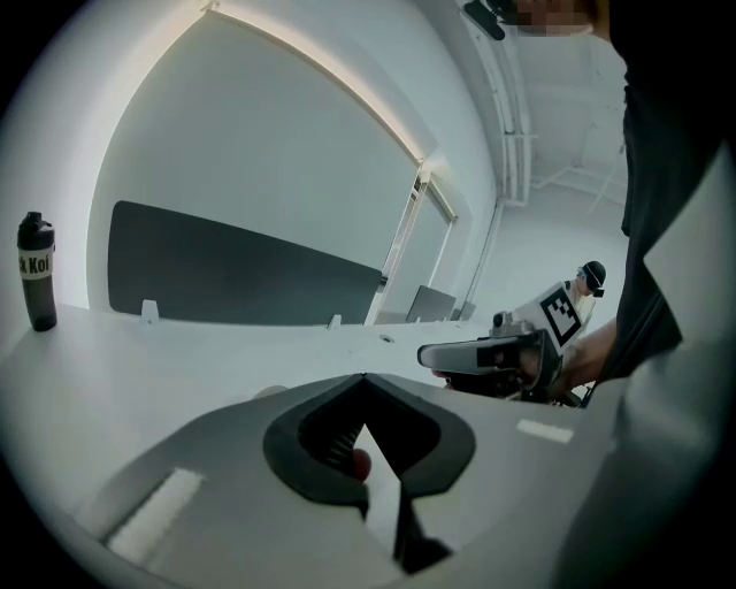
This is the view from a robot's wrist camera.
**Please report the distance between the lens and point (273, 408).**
It's 62 mm away.

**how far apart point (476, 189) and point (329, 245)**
Looks like 1560 mm.

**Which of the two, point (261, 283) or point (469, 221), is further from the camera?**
point (469, 221)

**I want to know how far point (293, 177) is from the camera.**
That's 501 mm.

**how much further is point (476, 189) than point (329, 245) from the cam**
641 mm farther.

